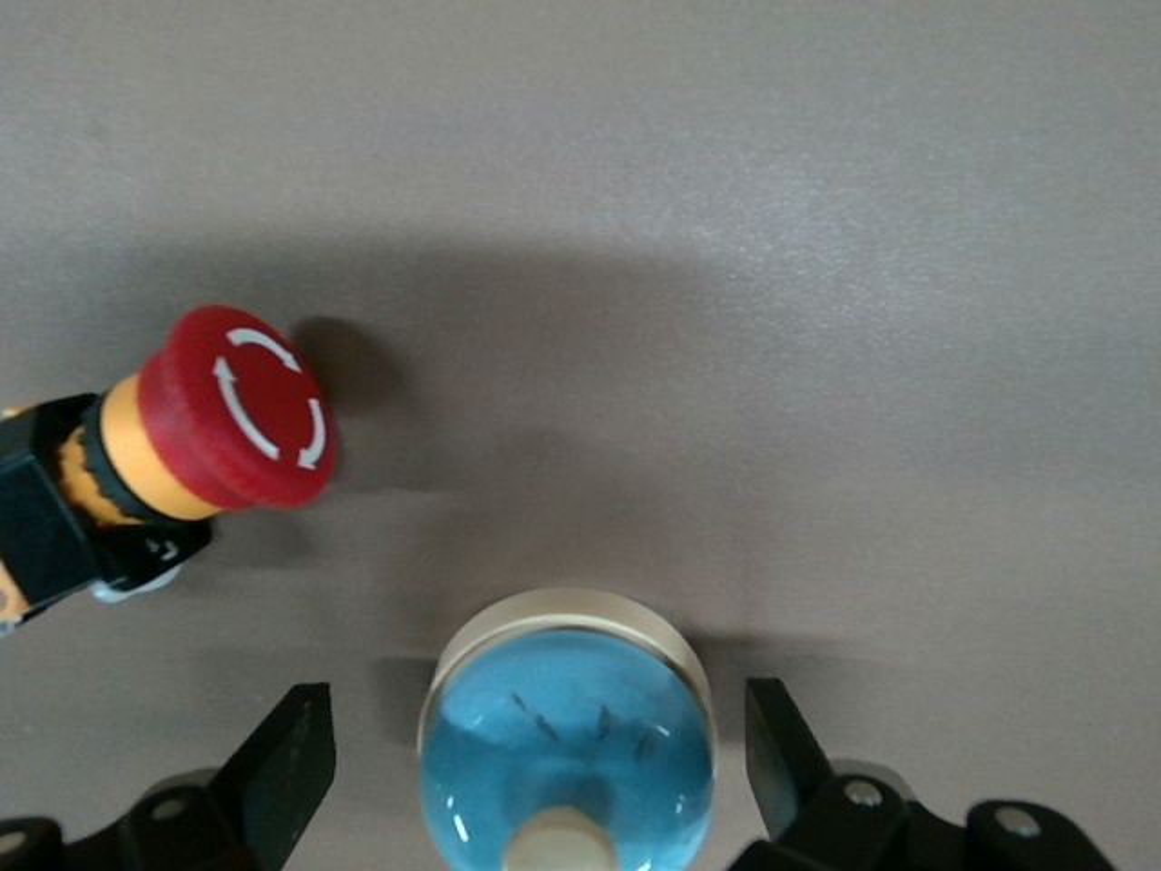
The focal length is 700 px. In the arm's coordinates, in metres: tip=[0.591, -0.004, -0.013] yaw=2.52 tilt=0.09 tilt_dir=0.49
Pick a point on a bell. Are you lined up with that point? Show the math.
Bell: pixel (566, 748)
Where the gripper would land: (538, 693)
Offset right in the picture ~ 0.008 m
Offset up in the picture ~ 0.012 m, ignoring height (the point only appears below the landing spot because of the viewpoint)
Picture right, in the arm's axes = (cos(yaw), sin(yaw)) = (cos(2.52), sin(2.52)) = (-0.813, 0.582)
Picture up, in the arm's axes = (-sin(yaw), cos(yaw)) = (-0.582, -0.813)
Move = offset right * picture right + offset up * picture up = 0.008 * (-0.813, 0.582) + 0.012 * (-0.582, -0.813) = (-0.013, -0.005) m
Goal = tip + move = (0.591, -0.004) + (-0.013, -0.005) = (0.578, -0.009) m
Distance to move = sqrt((-0.013)**2 + (-0.005)**2) = 0.014 m
Lined up (within 0.02 m)? 0.014 < 0.02, so yes
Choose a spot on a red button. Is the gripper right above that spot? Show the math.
Red button: pixel (227, 411)
Where the gripper would land: (538, 693)
Offset right in the picture ~ -0.047 m
Offset up in the picture ~ 0.073 m
Picture right, in the arm's axes = (cos(yaw), sin(yaw)) = (cos(2.52), sin(2.52)) = (-0.813, 0.582)
Picture up, in the arm's axes = (-sin(yaw), cos(yaw)) = (-0.582, -0.813)
Move = offset right * picture right + offset up * picture up = -0.047 * (-0.813, 0.582) + 0.073 * (-0.582, -0.813) = (-0.004, -0.087) m
Goal = tip + move = (0.591, -0.004) + (-0.004, -0.087) = (0.587, -0.091) m
Distance to move = sqrt((-0.004)**2 + (-0.087)**2) = 0.087 m
Lined up (within 0.02 m)? 0.087 >= 0.02, so no
